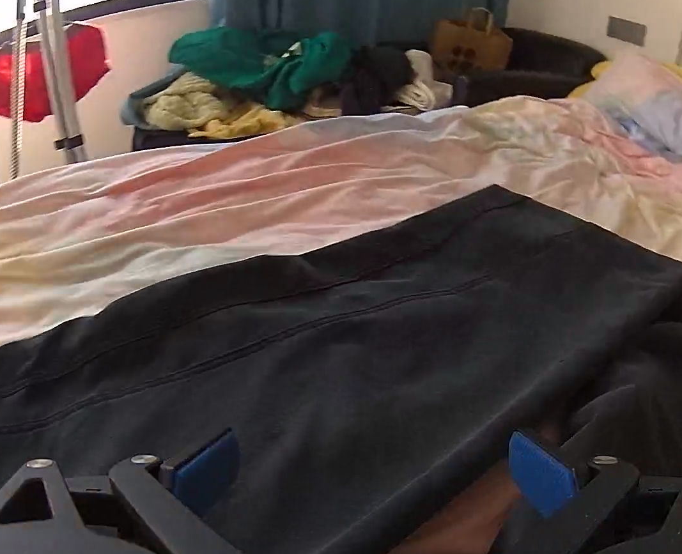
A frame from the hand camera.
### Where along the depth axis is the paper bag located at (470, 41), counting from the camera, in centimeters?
165.0

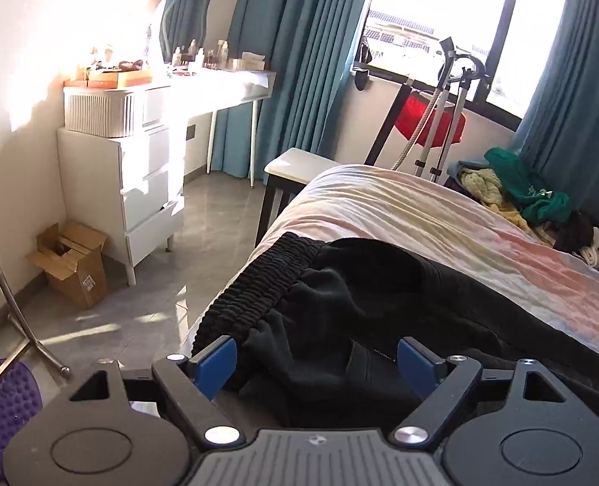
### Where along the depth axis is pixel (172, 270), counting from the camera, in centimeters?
136.0

